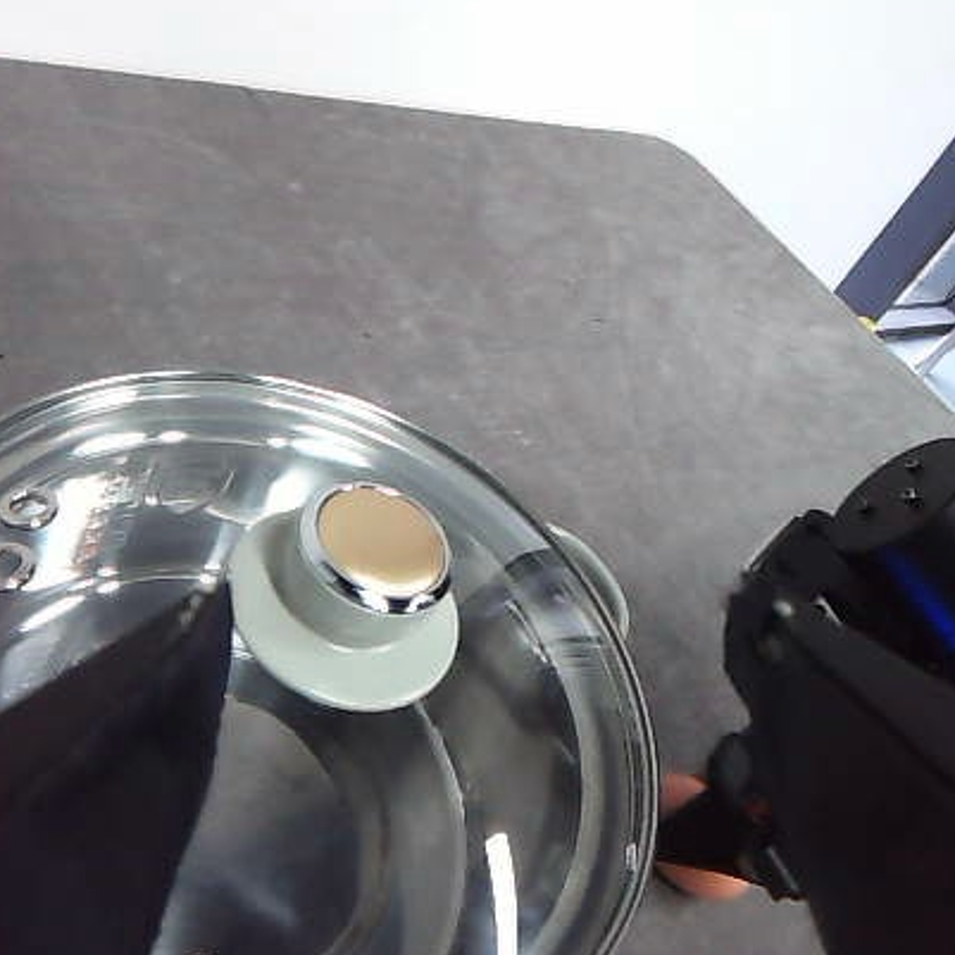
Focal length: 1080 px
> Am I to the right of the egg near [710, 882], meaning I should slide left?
No.
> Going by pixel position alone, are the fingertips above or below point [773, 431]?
In the photo, the fingertips are below point [773, 431].
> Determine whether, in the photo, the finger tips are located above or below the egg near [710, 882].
In the photo, the finger tips are above the egg near [710, 882].
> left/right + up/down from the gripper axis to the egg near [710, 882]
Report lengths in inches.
The in-plane displacement from the gripper axis to the egg near [710, 882] amounts to 3.9 in to the right and 11.6 in down.
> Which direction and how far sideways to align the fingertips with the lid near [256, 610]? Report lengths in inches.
The lateral move that lines the hand up with the lid near [256, 610] is 2.4 in to the left.
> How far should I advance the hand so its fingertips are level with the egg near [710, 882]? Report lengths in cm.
To be level with the egg near [710, 882], the gripper must still advance 25.6 cm.
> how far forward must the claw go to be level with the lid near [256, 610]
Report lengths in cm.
The approach-axis offset between the TCP and the lid near [256, 610] is 13.8 cm.
